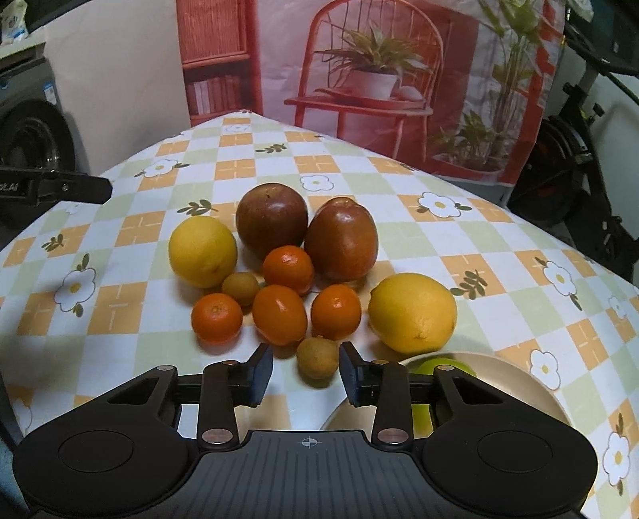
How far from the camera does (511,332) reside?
0.215 meters

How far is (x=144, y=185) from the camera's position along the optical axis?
35.6cm

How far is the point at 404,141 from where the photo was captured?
86.1 cm

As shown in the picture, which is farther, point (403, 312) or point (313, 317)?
point (313, 317)

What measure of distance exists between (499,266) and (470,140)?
848 millimetres

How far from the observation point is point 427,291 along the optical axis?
0.584ft

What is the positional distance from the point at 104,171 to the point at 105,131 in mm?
200

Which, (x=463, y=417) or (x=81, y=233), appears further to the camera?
(x=81, y=233)

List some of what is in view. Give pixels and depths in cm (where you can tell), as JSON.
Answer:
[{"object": "washing machine", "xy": [28, 131]}, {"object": "green fruit", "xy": [422, 420]}, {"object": "checked tablecloth", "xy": [359, 180], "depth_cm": 36.6}, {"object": "cream plate", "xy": [514, 379], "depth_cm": 16.3}]

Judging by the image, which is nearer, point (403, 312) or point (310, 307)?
point (403, 312)

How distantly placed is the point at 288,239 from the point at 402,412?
0.600 ft

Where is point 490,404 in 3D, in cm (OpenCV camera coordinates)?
(5.3, 3.6, 6.8)

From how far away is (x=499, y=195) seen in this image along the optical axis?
1053 millimetres

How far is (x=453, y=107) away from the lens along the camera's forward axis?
766mm

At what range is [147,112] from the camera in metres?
0.928

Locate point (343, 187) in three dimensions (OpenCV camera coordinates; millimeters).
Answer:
(46, -112, 352)

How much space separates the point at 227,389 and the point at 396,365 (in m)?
0.055

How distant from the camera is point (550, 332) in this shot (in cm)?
21.2
